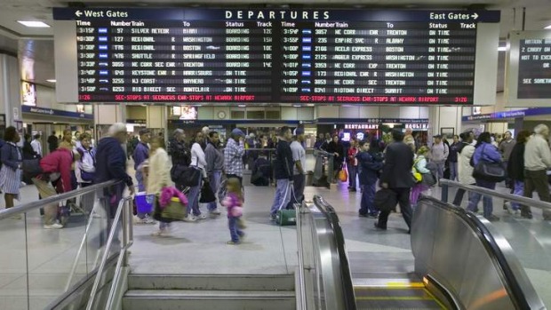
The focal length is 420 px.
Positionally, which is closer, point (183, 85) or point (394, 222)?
point (183, 85)

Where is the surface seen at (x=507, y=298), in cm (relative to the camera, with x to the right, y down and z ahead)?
(164, 102, 295)

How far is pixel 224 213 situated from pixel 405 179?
11.8ft

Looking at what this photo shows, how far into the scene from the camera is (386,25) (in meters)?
6.04

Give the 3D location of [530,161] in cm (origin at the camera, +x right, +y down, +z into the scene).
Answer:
(460, 11, 754)

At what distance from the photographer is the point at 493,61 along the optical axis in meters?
6.10

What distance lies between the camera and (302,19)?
5996 mm

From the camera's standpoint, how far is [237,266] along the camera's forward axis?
4.96m

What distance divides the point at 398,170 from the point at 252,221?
264 centimetres

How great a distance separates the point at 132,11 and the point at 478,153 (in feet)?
20.6

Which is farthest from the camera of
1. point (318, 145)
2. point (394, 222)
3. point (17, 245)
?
point (318, 145)

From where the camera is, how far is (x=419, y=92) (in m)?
6.14

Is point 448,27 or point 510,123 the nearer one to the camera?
point 448,27

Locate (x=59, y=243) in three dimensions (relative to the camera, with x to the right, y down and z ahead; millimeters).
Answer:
(-2290, 944, 4434)

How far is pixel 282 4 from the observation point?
20.4 ft

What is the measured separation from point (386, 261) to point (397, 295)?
0.90 meters

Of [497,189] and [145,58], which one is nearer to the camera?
[145,58]

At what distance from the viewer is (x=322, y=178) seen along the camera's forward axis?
1239 centimetres

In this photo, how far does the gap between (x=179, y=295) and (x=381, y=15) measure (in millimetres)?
4634

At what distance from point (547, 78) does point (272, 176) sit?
291 inches

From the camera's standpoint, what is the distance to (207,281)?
15.4 feet

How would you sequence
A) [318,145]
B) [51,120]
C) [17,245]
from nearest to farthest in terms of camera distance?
[17,245] < [318,145] < [51,120]

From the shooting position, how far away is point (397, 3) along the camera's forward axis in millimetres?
6141
